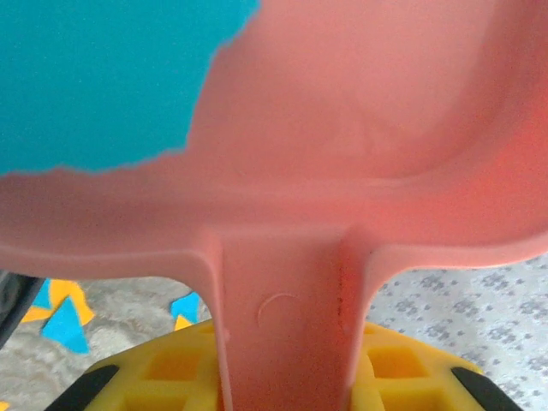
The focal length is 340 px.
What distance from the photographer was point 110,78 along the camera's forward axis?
0.244 ft

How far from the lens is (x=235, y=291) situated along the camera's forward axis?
0.202 feet

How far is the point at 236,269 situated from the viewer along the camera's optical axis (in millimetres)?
61

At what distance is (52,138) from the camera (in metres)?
0.073

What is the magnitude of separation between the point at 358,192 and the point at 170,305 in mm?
488

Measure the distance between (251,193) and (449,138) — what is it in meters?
0.052

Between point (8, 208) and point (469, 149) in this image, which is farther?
point (469, 149)

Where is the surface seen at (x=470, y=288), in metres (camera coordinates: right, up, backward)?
(0.441, -0.188, -0.764)

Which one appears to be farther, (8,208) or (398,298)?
(398,298)

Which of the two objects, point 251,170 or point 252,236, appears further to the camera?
point 251,170

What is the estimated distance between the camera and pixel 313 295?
0.206ft

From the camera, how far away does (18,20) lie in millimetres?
65

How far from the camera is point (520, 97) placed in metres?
0.079

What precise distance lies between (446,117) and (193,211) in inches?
2.61

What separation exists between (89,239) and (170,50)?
45mm

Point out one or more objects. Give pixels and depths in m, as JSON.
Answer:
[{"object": "turquoise scrap", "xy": [93, 77], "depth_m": 0.074}, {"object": "dustpan", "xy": [367, 128], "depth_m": 0.084}]

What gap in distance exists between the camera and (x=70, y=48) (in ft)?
0.232

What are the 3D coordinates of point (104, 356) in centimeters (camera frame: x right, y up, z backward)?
(-20.8, -18.1, -39.9)
